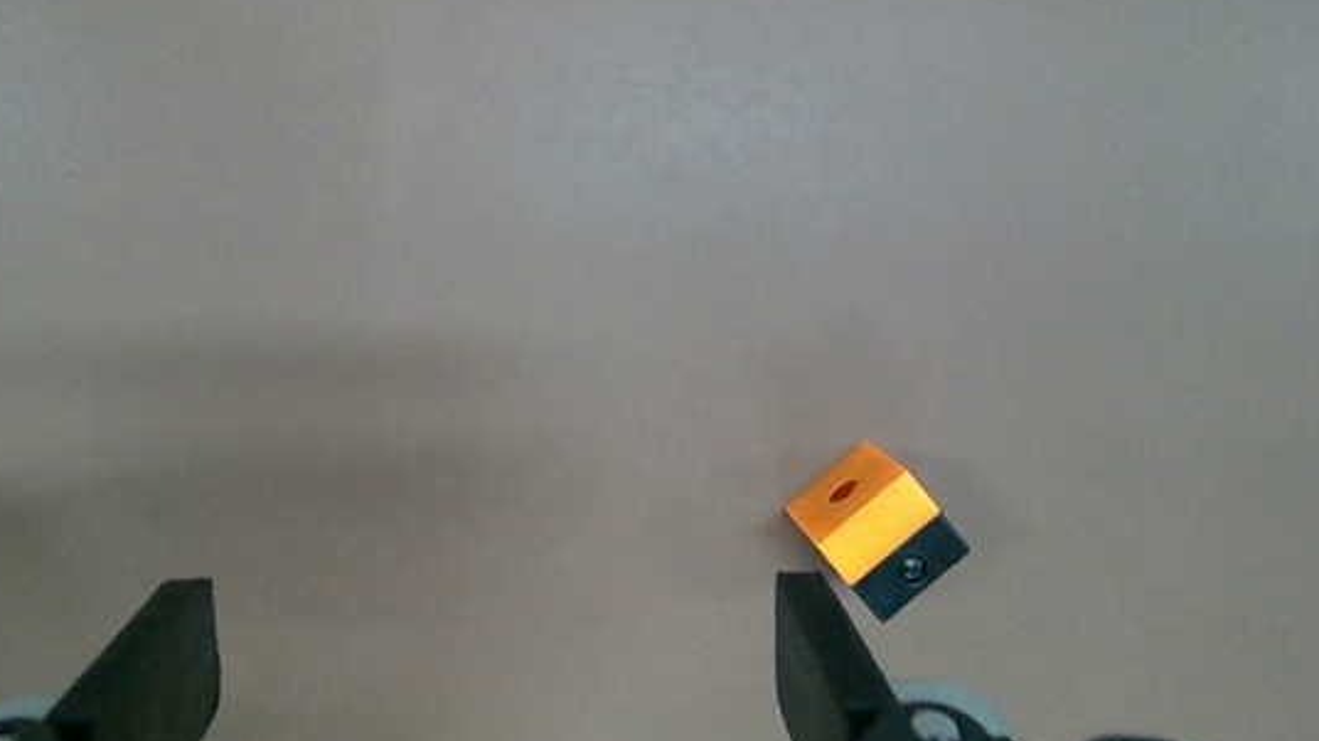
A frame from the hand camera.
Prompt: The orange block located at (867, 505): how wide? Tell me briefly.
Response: Roughly 0.069 meters.

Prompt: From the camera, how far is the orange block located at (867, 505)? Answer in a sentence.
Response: I'd estimate 0.563 meters.

